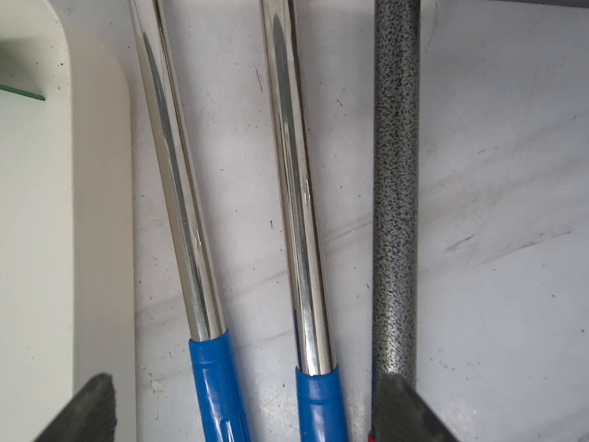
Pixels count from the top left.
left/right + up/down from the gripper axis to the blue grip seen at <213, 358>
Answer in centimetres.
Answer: Left: 2.1 centimetres / down: 10.6 centimetres
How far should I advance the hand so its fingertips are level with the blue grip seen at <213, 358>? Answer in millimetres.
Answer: 99 millimetres
